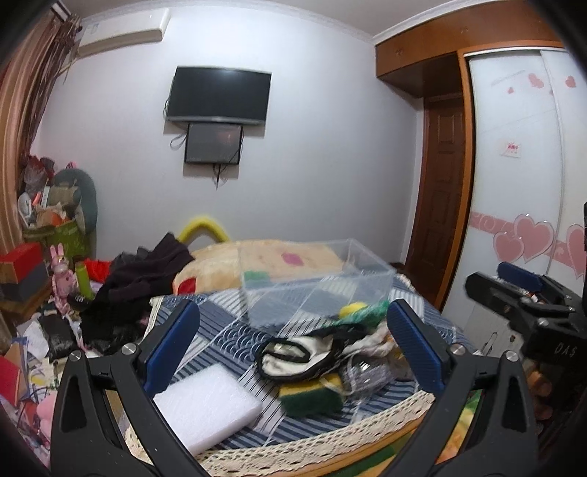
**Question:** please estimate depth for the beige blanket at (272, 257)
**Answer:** 0.45 m

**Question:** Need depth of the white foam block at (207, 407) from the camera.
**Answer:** 0.16 m

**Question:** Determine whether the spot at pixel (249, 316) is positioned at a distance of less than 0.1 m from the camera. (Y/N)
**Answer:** N

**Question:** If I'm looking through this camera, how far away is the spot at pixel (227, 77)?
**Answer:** 1.25 m

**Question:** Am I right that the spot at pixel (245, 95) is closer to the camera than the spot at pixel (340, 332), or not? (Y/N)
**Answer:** N

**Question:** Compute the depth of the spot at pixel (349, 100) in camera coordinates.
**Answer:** 1.68 m

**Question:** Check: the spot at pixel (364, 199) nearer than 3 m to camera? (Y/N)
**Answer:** Y

